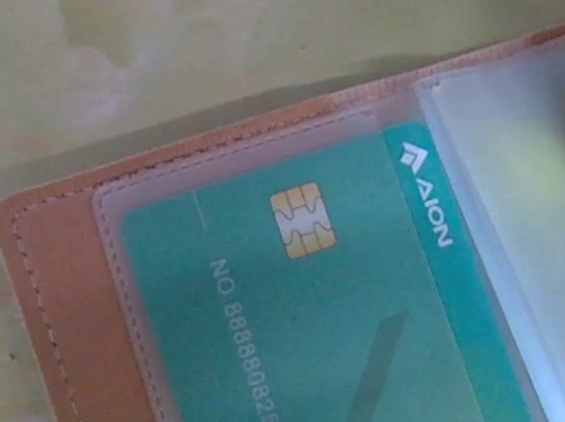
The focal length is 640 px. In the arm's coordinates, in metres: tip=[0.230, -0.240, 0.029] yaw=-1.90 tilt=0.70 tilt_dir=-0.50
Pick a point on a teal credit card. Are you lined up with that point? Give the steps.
Teal credit card: pixel (350, 400)
Where the gripper would land if lowered straight down: (275, 361)
Offset right in the image ≈ 0.014 m
Offset up in the image ≈ -0.007 m
Image right, in the arm's axes = (cos(yaw), sin(yaw)) = (cos(-1.90), sin(-1.90)) = (-0.323, -0.946)
Image up, in the arm's axes = (-sin(yaw), cos(yaw)) = (0.946, -0.323)
Move = offset right × image right + offset up × image up = 0.014 × (-0.323, -0.946) + (-0.007) × (0.946, -0.323) = (-0.011, -0.011) m
New position = tip + move = (0.230, -0.240) + (-0.011, -0.011) = (0.219, -0.251) m
Distance to move = √((-0.011)² + (-0.011)²) = 0.016 m
Lined up (within 0.02 m)? 0.016 < 0.02, so yes
